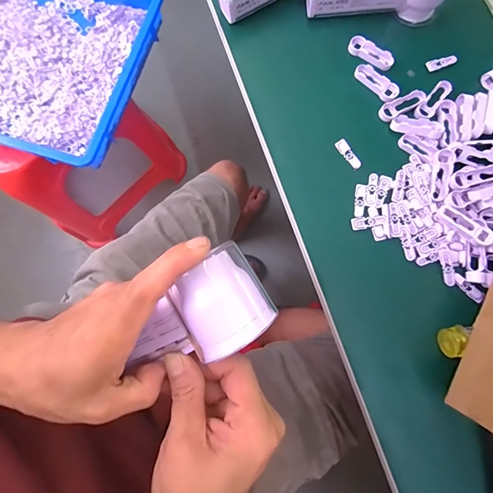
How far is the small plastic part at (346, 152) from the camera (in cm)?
35.1
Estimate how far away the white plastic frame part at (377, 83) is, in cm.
36.9
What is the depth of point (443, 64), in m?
0.374
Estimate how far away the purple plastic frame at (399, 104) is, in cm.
36.3
